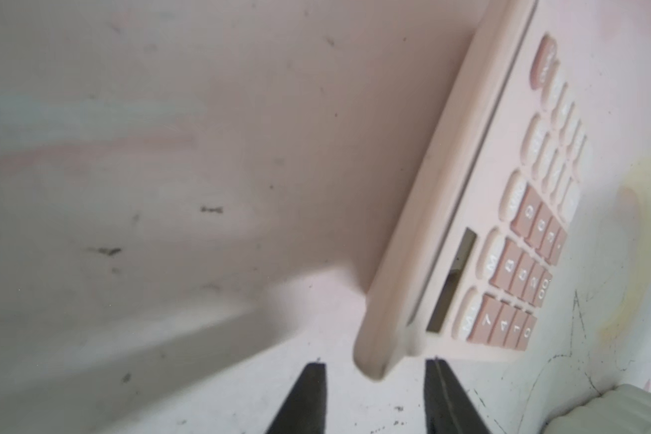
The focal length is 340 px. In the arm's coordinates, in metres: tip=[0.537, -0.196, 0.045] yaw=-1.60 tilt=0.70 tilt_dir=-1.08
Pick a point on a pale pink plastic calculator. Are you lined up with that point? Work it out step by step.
Pale pink plastic calculator: pixel (466, 276)
Going straight down, the gripper lands at: (334, 340)
Gap right in the image ≈ 0.033 m
Gap up in the image ≈ 0.023 m
Image right, in the arm's axes = (cos(yaw), sin(yaw)) = (cos(-1.60), sin(-1.60)) = (-0.029, -1.000)
Image up, in the arm's axes = (-sin(yaw), cos(yaw)) = (1.000, -0.029)
Move = gap right * image right + gap up * image up = 0.033 * (-0.029, -1.000) + 0.023 * (1.000, -0.029) = (0.022, -0.034) m
Goal = tip + move = (0.537, -0.196) + (0.022, -0.034) = (0.559, -0.230) m
Length of the move = sqrt(0.022^2 + (-0.034)^2) = 0.040 m
Lined up (within 0.02 m)? 0.040 >= 0.02, so no
